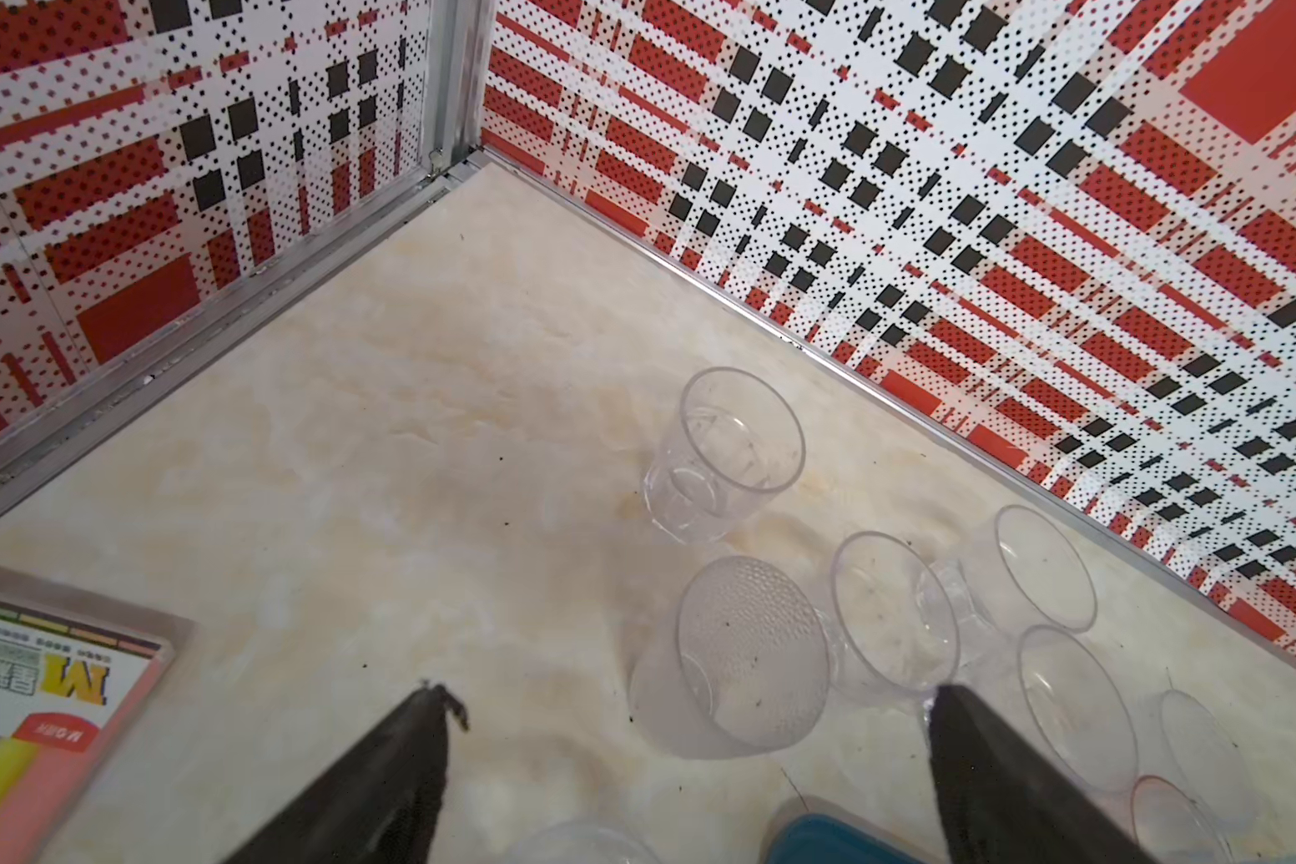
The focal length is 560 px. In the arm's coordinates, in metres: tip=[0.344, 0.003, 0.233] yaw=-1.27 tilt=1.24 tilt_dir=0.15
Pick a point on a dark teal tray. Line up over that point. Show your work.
Dark teal tray: at (825, 861)
Spot straight below the gripper: (478, 856)
Error right in the image ~ 0.180 m
Error up in the image ~ 0.004 m
Image right, in the arm's axes = (cos(yaw), sin(yaw)) = (cos(-1.27), sin(-1.27)) = (0.296, -0.955)
Image up, in the arm's axes = (-sin(yaw), cos(yaw)) = (0.955, 0.296)
Move = error right * image right + error up * image up = 0.180 * (0.296, -0.955) + 0.004 * (0.955, 0.296) = (0.057, -0.171) m
New position = tip + move = (0.344, 0.003) + (0.057, -0.171) = (0.401, -0.168) m
Length of the move = sqrt(0.057**2 + (-0.171)**2) = 0.180 m
Already lined up (within 0.02 m)? 0.180 >= 0.02, so no
